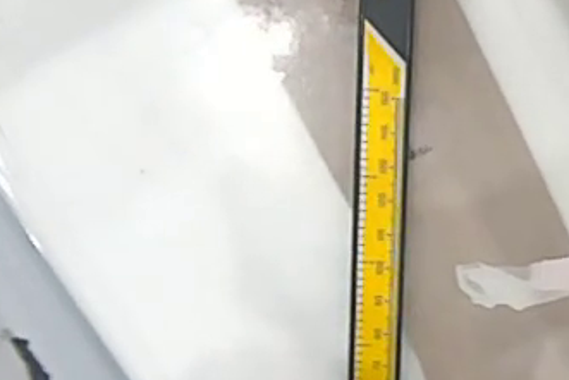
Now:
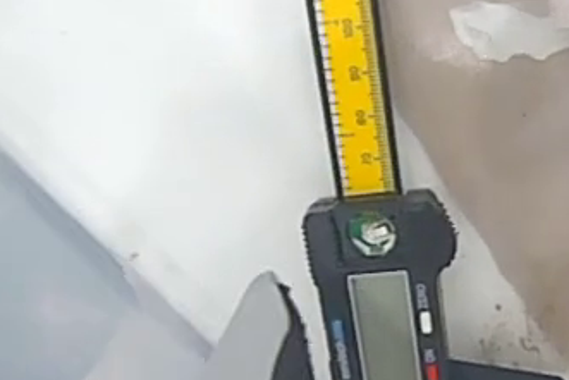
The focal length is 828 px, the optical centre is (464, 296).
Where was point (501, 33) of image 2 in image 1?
[490, 287]
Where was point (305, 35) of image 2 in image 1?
[346, 271]
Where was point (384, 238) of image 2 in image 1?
out of view
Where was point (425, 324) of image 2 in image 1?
out of view
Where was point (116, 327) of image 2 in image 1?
out of view
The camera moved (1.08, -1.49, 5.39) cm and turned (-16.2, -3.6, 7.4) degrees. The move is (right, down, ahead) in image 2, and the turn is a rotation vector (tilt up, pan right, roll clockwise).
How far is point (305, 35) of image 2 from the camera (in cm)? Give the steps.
Match in image 1: (346, 271)
Lens distortion: small
Corrected for the turn = (346, 271) rotated by (16.2, 3.6, -7.4) degrees = (377, 43)
Shift in x = 377 - 305 = 72 px
Pixels from centre = 377 - 464 = -87 px
Depth = (focal length · move right - pixels from centre · move ahead) / shift = (828 · 1.08 - (-87) · 5.39) / 72 = (894.24 - (-468.93)) / 72 = 1363.17 / 72 = 18.9 cm
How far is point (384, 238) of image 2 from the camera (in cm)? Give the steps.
Match in image 1: out of view, so can't triangulate
Depth by eye ≈ 19.7 cm
